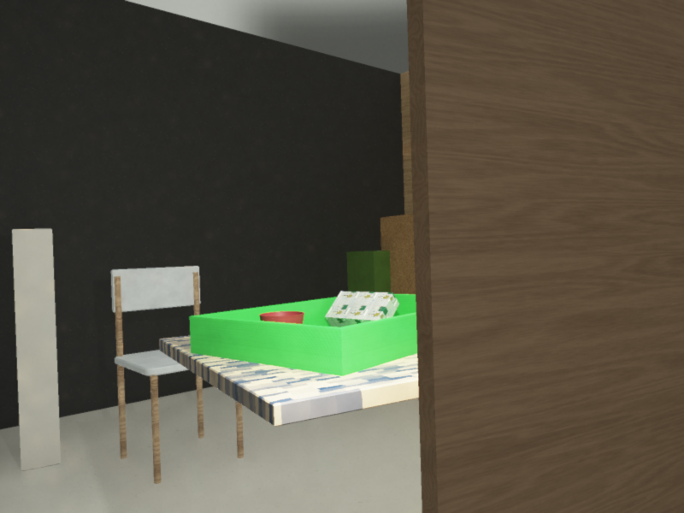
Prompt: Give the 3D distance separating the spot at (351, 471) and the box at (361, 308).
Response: 1.18 m.

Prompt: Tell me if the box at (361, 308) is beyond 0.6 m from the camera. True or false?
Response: True.

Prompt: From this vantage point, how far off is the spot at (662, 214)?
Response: 0.57 m.

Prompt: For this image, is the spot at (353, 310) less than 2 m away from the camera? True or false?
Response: True.

